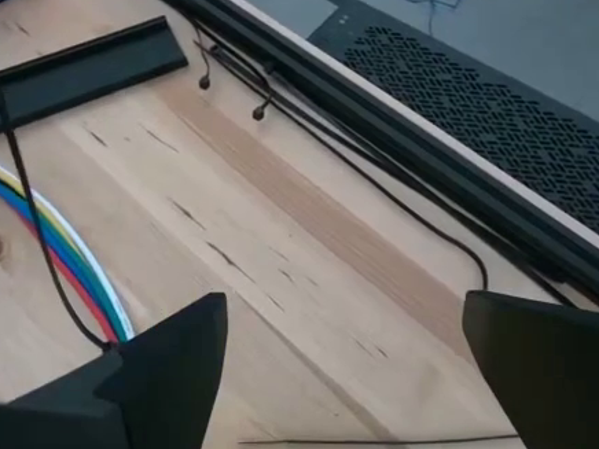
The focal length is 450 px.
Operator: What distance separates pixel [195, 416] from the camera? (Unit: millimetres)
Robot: Approximately 84 mm.
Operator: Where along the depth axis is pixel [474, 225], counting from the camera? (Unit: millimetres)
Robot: 287 mm from the camera.
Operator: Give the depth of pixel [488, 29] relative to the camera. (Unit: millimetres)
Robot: It's roughly 1542 mm from the lens.
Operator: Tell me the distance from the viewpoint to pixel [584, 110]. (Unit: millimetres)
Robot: It's roughly 1391 mm from the lens.
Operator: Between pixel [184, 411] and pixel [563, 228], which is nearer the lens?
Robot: Pixel [184, 411], it seems.
